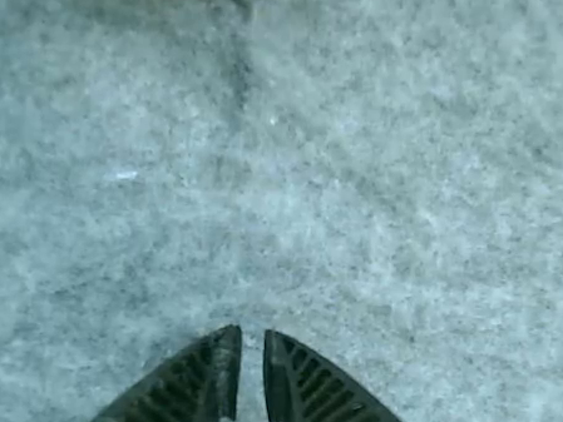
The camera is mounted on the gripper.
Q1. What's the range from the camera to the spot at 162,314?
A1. roughly 13.0 centimeters

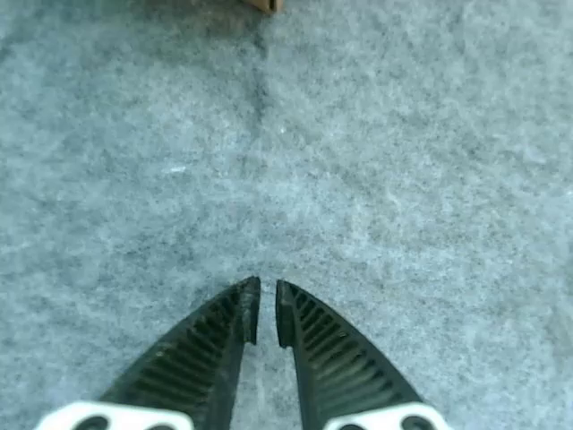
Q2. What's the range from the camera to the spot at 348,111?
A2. roughly 14.2 centimeters

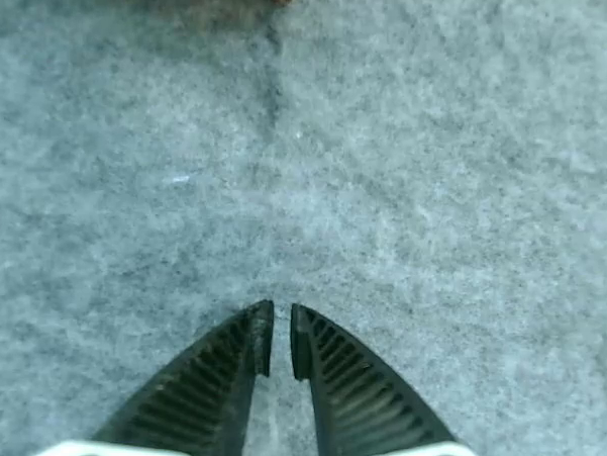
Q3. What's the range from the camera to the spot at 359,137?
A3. roughly 14.1 centimeters

